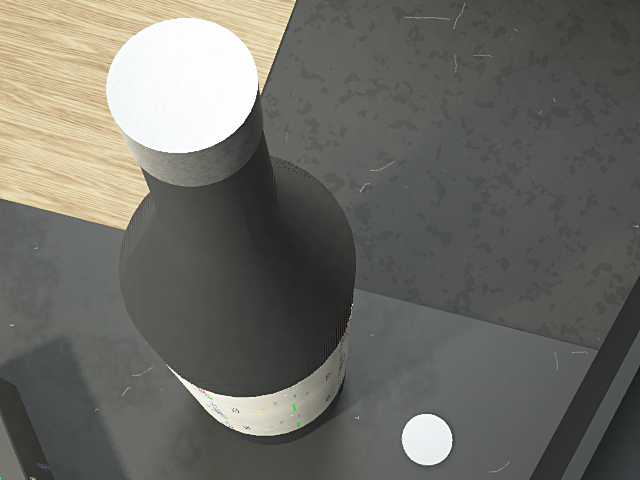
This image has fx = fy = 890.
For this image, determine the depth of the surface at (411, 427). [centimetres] That's 44.9 cm.
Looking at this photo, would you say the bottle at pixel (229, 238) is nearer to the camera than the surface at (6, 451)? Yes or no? Yes
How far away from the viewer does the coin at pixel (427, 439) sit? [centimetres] The depth is 44.7 cm.
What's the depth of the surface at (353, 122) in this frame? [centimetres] I'd say 50.9 cm.
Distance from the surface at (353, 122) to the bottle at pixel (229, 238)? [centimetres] I'd say 30.0 cm.
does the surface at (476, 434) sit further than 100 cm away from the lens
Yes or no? No
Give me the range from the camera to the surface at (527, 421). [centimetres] It's roughly 45.2 cm from the lens.
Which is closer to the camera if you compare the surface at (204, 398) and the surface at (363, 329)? The surface at (204, 398) is nearer the lens.
